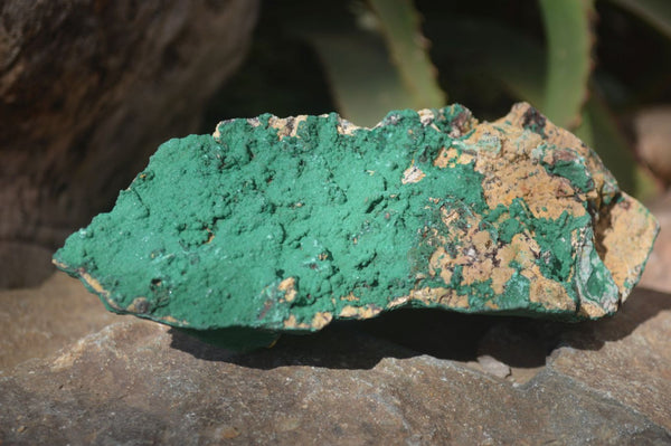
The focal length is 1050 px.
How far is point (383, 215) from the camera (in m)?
0.20
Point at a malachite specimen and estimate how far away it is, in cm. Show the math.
Pixel: (362, 225)
Endpoints: (54, 256), (644, 211)
Size in the image = √((644 - 54)² + (256 - 211)²) = 592 px
True size ≈ 11.0 cm
Depth = focal length · true size / size in the image = 1050 · 11.0 / 592 = 19.5 cm
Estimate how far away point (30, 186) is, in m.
0.25
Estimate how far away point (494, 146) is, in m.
0.20
